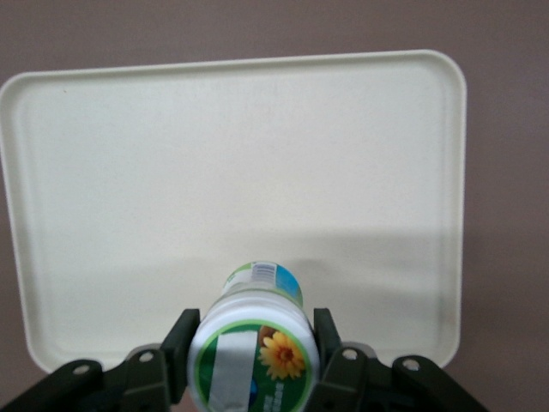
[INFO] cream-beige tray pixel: 257,155
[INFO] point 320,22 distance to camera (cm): 26.6
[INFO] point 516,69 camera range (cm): 26.3
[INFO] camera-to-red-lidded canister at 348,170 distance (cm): Not in view
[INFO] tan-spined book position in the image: No tan-spined book in view
